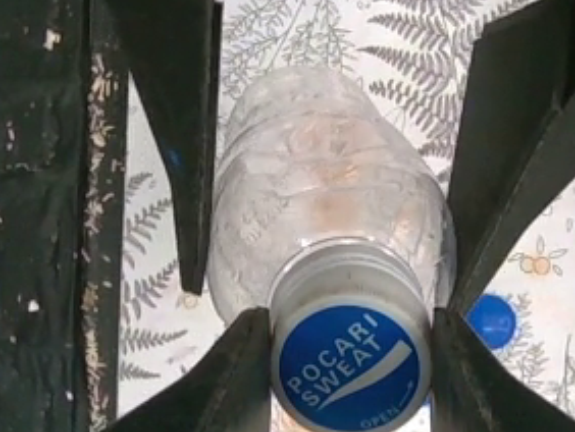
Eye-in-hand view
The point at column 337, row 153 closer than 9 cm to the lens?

No

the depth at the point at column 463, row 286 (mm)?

Approx. 193 mm

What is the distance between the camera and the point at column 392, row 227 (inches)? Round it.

Approx. 7 in

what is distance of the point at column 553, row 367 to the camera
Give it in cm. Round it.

Approx. 43 cm

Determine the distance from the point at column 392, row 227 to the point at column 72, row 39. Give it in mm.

Approx. 348 mm

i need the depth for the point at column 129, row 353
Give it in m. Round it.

Approx. 0.44 m

